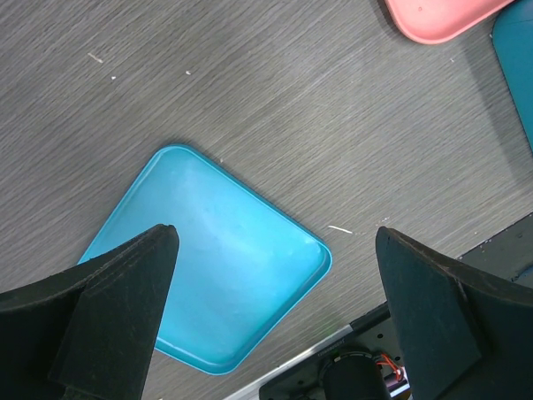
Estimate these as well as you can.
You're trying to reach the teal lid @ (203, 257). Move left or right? left
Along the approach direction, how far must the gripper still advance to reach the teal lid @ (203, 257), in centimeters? approximately 7.4cm
